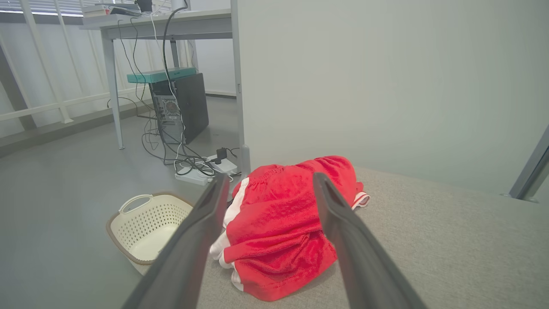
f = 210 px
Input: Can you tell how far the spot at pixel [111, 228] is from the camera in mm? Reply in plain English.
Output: It's about 667 millimetres away.
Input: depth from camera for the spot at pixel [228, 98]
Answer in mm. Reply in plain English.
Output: Roughly 3003 millimetres.
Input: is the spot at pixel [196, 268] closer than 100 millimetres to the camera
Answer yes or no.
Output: Yes
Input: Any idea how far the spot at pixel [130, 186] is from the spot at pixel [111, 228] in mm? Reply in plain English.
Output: It's about 538 millimetres.
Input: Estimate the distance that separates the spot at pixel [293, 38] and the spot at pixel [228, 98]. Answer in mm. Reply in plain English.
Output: Looks like 2475 millimetres.
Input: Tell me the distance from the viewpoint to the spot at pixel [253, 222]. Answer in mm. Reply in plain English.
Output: Maybe 272 millimetres.
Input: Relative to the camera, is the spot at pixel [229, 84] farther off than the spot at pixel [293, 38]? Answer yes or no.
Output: Yes
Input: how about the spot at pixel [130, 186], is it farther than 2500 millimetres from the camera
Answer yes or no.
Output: No
